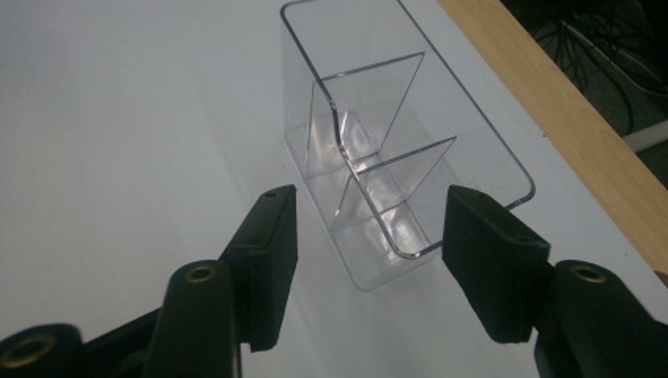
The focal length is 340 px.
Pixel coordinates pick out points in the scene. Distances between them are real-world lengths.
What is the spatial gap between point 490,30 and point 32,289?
0.442 metres

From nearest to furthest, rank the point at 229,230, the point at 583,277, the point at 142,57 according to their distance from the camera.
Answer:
the point at 583,277 → the point at 229,230 → the point at 142,57

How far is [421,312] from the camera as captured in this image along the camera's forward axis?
21.2cm

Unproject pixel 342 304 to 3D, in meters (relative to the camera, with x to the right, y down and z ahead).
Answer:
(0.006, 0.070, 0.207)

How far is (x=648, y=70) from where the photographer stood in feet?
5.186

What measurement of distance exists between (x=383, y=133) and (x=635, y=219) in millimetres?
238

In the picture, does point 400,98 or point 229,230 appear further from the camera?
point 229,230

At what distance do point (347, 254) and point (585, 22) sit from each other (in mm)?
2101

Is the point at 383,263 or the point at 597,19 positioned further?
the point at 597,19

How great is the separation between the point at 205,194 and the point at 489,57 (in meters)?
0.306

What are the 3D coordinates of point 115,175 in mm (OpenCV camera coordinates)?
(-140, -8, 218)

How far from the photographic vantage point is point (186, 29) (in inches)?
11.06

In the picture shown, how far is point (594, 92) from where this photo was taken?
1.497 meters

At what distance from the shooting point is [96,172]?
0.217 metres

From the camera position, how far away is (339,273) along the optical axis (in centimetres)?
21.4

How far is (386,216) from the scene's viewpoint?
0.235m

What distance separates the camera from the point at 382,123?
0.712 ft

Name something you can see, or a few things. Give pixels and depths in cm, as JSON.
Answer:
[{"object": "organizer", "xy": [386, 148], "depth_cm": 23.7}]
